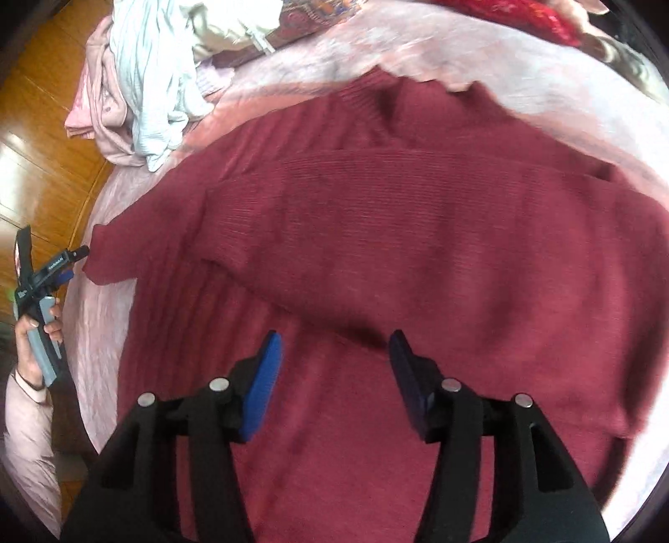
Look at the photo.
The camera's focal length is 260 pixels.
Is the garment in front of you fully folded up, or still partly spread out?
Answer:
It is still partly spread out, with one sleeve sticking out and the other laid across the front.
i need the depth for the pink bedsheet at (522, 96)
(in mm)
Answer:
155 mm
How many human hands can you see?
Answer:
Just one
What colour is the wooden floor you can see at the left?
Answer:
Brown
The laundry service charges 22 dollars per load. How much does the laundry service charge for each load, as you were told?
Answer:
The laundry service charges 22 dollars per load.
